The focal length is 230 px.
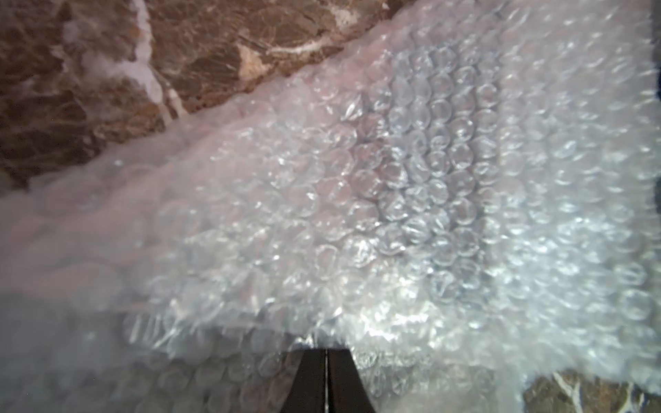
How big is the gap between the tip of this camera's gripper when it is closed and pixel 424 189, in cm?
6.6

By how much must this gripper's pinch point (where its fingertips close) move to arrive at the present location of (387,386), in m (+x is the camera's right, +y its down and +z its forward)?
(0.027, 0.025, 0.005)

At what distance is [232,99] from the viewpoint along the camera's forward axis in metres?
0.099

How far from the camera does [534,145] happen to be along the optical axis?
0.086m

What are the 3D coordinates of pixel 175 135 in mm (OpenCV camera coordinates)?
(-59, -24, 92)

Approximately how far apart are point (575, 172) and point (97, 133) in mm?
174

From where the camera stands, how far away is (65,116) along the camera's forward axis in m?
0.080

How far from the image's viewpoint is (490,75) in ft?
0.288

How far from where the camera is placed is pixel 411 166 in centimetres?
8.6

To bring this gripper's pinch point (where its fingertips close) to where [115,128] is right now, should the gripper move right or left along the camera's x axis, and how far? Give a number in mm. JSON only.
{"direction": "left", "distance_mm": 76}

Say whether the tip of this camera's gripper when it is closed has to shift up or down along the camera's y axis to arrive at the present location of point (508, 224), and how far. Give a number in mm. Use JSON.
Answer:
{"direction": "up", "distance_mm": 42}

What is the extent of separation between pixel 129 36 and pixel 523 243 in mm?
164

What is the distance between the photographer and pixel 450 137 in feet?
0.283

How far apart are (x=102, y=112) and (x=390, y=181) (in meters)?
0.107

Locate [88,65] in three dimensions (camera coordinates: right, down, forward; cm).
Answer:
(-8.5, -4.5, 8.3)

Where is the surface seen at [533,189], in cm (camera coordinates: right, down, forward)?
(7.7, -0.4, 8.6)

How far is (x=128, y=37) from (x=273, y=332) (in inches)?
4.65

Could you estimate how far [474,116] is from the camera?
0.086 meters

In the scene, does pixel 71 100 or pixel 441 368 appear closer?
pixel 71 100

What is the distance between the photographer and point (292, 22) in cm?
10.5

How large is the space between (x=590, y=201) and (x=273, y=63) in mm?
135

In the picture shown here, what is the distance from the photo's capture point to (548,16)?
86mm
